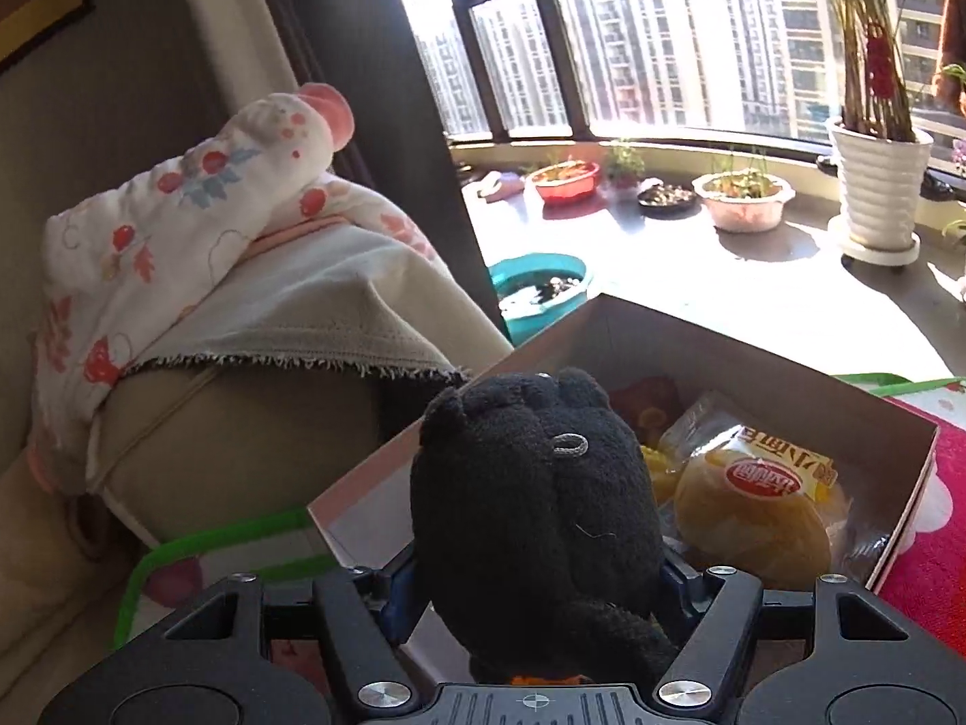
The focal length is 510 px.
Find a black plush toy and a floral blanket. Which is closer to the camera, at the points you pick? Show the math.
Black plush toy: at (533, 512), depth ≈ 10.1 cm
Floral blanket: at (178, 232), depth ≈ 26.0 cm
Comparison: 10.1 < 26.0
Closer: black plush toy
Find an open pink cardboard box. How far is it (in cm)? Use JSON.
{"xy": [908, 512], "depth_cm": 14.6}
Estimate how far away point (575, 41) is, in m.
2.016
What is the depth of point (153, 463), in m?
0.227
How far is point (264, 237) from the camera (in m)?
0.315
